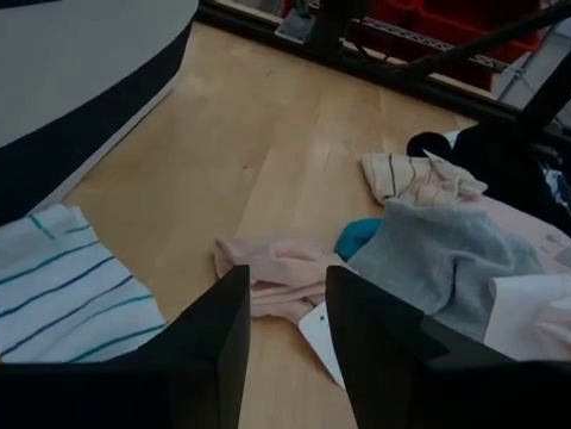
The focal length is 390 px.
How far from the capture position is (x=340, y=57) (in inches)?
24.82

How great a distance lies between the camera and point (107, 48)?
0.217 meters

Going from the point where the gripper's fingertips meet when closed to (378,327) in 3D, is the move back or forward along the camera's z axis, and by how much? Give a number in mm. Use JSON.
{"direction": "back", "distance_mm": 36}

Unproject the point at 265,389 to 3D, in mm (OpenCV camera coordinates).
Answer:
(-12, 100, 218)

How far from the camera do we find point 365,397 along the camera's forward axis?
80mm

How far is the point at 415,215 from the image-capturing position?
0.911ft

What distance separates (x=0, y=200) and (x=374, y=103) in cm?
50.3

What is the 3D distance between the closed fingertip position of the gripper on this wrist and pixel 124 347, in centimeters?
14.2

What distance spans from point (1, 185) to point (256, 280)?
15.4cm

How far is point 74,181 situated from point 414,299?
0.261m

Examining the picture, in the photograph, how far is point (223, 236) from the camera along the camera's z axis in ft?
0.948

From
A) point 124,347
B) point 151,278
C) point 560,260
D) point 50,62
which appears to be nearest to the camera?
point 50,62

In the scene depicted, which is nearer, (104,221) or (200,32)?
(104,221)

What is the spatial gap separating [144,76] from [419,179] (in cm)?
27.4

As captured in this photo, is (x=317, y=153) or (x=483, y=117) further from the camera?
(x=483, y=117)

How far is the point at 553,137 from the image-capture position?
2.124 feet

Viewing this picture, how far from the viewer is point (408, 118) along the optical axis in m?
0.575

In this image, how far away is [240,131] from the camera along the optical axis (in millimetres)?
413

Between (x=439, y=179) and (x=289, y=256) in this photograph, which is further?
(x=439, y=179)

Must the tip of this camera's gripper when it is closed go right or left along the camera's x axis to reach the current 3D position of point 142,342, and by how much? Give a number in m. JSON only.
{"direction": "left", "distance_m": 0.083}

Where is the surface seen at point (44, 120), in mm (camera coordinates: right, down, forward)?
(-127, -49, 193)

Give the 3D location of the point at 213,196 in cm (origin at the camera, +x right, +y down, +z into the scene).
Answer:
(-6.2, -1.6, 32.5)

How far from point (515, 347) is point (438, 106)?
50.2 cm

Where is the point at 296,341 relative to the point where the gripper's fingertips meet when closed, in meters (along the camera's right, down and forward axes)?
(0.005, 0.061, 0.138)

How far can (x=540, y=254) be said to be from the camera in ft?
1.096

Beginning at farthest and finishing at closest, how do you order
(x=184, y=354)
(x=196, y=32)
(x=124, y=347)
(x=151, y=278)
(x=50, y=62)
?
1. (x=196, y=32)
2. (x=151, y=278)
3. (x=124, y=347)
4. (x=50, y=62)
5. (x=184, y=354)

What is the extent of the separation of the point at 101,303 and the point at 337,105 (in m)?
0.414
